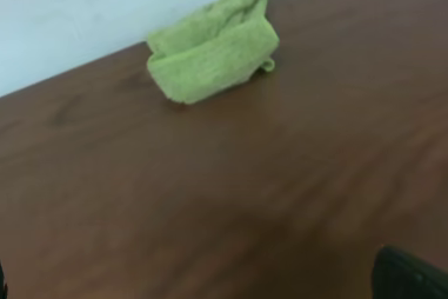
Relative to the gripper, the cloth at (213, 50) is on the right.
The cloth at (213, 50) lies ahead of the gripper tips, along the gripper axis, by 29.7 centimeters.
